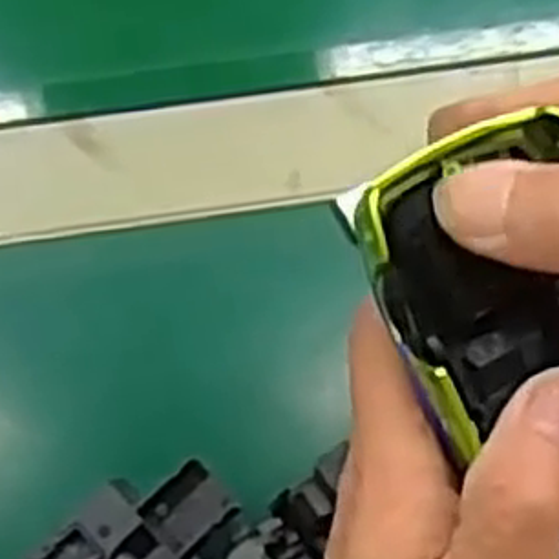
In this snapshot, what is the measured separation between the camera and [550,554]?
0.770ft

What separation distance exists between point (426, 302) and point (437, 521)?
0.151 ft

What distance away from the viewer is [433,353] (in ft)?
0.845

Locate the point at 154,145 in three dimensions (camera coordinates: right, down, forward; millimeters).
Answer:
(-42, -45, 437)

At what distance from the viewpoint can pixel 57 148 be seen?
0.436m

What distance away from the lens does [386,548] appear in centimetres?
24.9

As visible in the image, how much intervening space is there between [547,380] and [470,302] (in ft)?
0.084

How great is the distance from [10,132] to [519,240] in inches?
9.57

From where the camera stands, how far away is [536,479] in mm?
234

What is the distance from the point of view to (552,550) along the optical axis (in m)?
0.234

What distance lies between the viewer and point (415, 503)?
252mm

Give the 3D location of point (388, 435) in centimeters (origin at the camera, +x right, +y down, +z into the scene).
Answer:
(2.3, 3.3, 26.0)

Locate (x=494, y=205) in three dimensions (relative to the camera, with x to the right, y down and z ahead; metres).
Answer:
(0.042, -0.015, 0.245)

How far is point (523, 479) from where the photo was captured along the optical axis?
23.3cm

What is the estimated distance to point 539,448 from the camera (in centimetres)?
23.7
